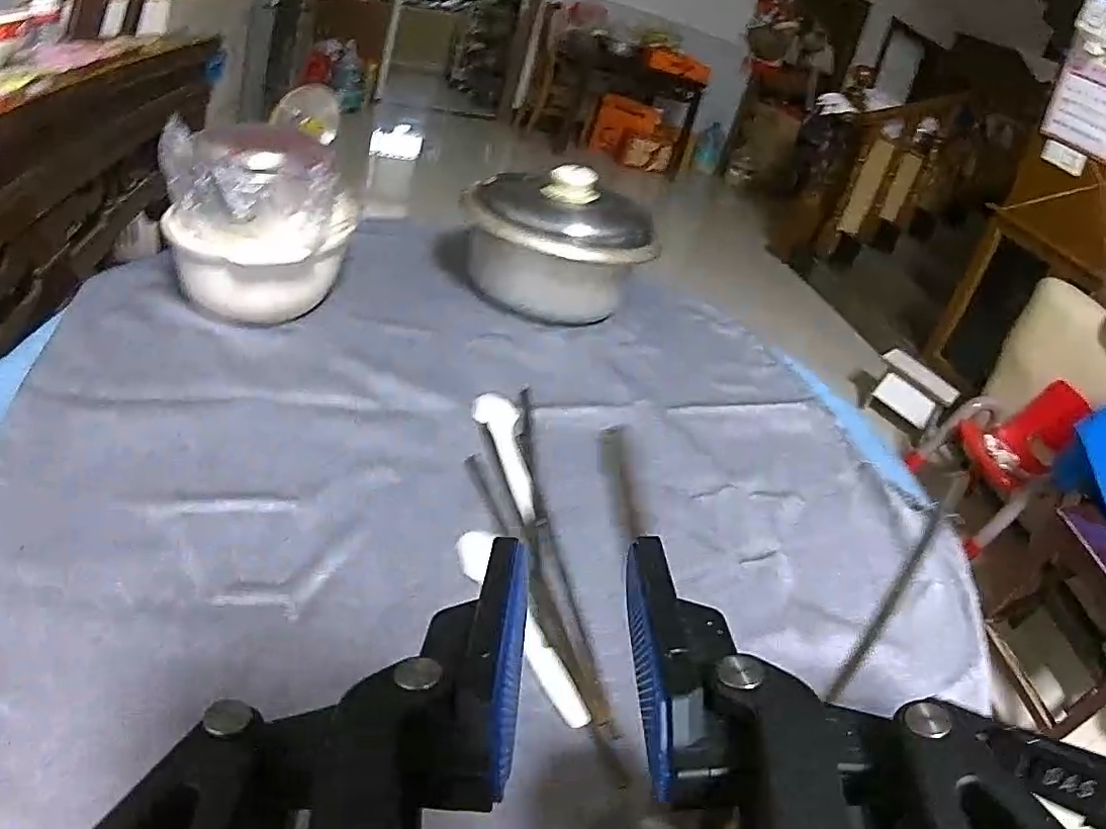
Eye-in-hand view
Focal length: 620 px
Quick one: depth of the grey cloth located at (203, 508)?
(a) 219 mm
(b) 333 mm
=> (b)
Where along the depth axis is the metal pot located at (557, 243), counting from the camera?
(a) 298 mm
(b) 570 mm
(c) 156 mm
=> (b)
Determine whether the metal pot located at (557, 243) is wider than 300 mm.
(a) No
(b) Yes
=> (a)
